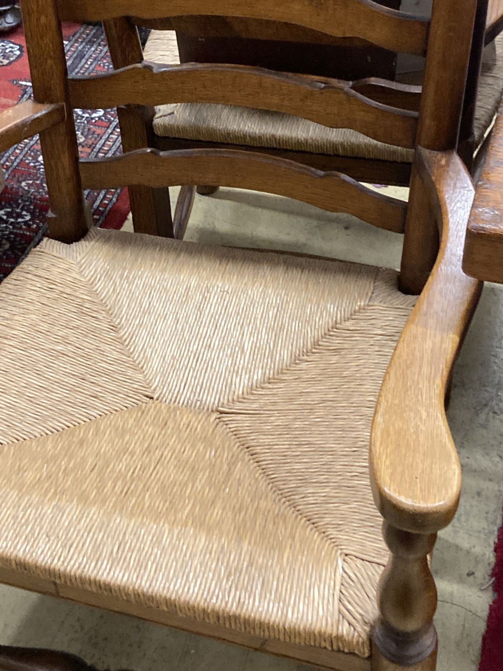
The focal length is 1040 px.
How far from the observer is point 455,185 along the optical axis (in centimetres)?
108

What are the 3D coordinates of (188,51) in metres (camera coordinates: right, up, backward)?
(-0.09, 0.42, -1.49)

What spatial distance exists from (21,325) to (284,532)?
42cm

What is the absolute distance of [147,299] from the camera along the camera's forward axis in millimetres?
1250

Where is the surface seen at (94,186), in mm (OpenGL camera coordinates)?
(-204, 193, -1327)

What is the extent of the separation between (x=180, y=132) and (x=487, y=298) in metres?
0.69

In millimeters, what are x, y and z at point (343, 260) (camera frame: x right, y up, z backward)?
(137, 114, -1571)

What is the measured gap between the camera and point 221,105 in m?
1.49

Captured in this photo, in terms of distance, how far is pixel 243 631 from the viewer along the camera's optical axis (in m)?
0.96

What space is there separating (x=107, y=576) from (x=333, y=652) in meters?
0.21

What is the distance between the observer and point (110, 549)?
992 millimetres

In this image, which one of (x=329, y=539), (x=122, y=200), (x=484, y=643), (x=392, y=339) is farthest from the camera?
(x=122, y=200)

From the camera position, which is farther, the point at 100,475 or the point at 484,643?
the point at 484,643

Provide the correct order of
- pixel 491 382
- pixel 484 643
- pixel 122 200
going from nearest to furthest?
pixel 484 643
pixel 491 382
pixel 122 200

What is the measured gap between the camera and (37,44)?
3.96ft

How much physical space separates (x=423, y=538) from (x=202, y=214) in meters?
1.30

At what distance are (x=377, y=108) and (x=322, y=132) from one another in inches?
12.8

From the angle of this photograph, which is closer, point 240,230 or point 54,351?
point 54,351

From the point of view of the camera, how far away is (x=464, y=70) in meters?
1.08

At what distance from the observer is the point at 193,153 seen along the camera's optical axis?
1278 millimetres

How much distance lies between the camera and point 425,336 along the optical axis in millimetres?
916

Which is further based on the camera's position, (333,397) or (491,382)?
(491,382)

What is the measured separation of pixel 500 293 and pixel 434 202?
0.83 m
